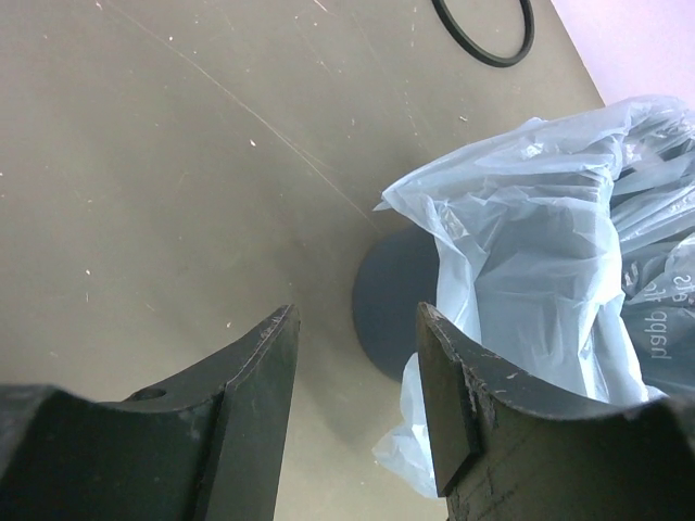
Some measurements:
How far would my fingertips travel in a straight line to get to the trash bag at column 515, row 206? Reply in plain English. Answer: Estimated at 114mm.
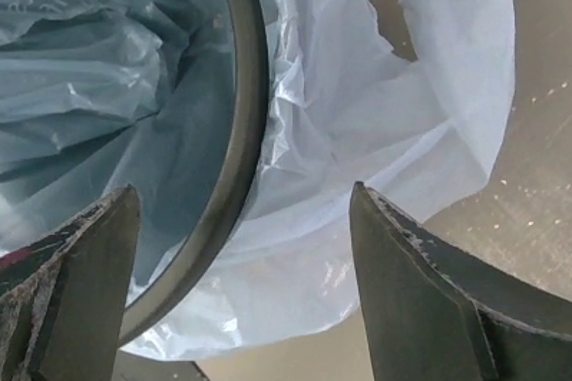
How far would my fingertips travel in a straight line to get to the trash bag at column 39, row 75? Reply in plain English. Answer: Estimated at 175mm.
